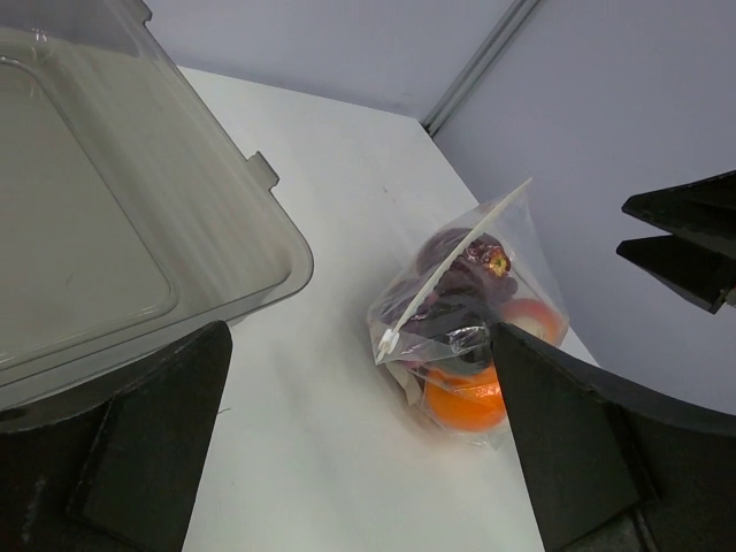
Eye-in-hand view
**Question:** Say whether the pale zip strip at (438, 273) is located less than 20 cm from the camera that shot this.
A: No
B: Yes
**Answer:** A

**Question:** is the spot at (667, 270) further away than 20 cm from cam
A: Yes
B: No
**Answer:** A

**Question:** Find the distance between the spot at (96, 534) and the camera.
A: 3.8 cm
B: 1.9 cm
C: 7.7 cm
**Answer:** C

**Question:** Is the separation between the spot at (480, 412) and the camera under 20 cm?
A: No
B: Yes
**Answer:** A

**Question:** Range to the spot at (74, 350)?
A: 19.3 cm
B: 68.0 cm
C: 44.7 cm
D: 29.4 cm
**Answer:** D

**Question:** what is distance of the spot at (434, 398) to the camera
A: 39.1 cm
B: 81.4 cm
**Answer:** A

